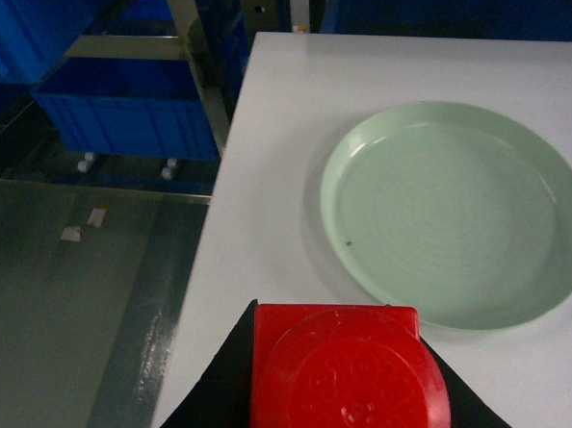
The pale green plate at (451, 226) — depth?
roughly 27.7 centimetres
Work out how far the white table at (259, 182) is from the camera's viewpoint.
roughly 30.8 centimetres
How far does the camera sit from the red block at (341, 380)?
roughly 5.8 centimetres
